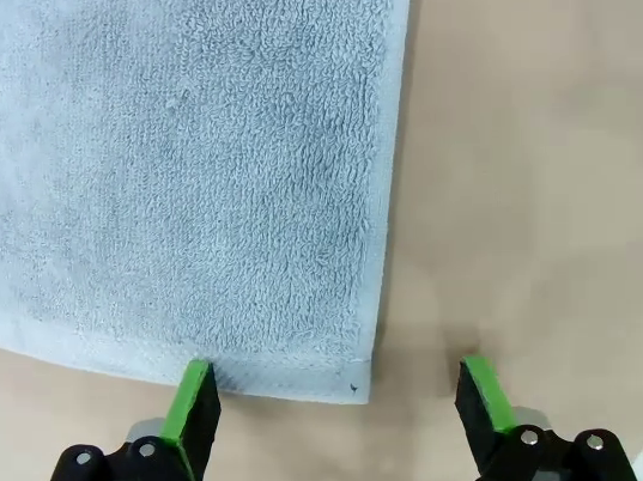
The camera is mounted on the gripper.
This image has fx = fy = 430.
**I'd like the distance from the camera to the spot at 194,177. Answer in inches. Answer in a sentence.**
The spot at 194,177 lies at roughly 4.9 in from the camera.

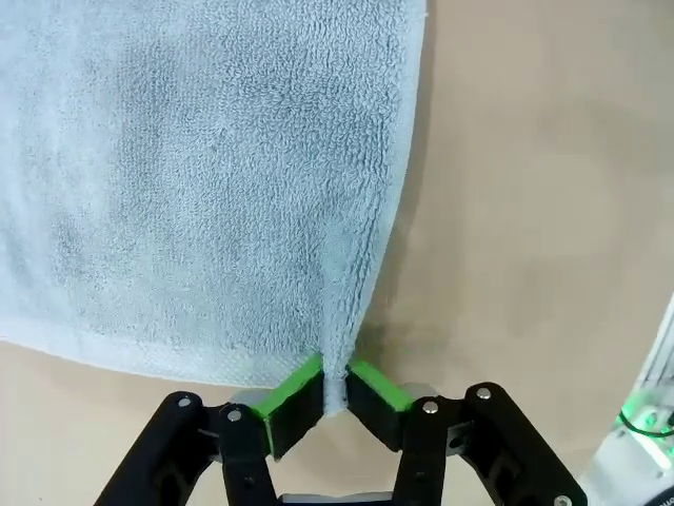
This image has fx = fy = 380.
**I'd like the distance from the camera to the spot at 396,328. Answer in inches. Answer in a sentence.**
The spot at 396,328 lies at roughly 5.6 in from the camera.

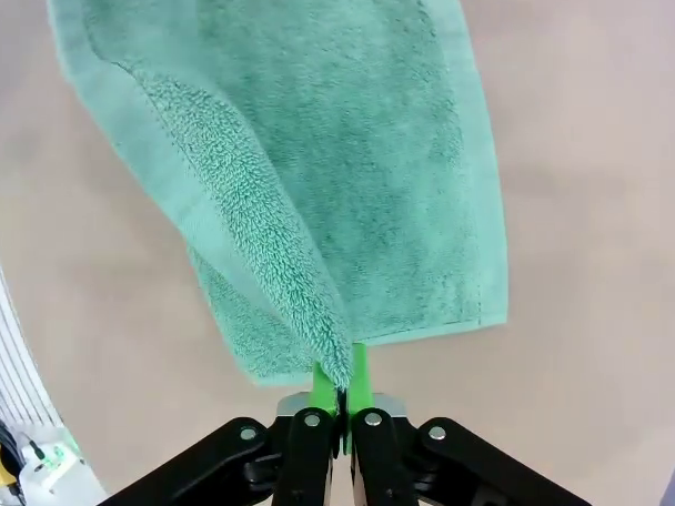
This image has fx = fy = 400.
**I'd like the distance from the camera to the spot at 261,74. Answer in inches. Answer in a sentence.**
The spot at 261,74 lies at roughly 8.0 in from the camera.

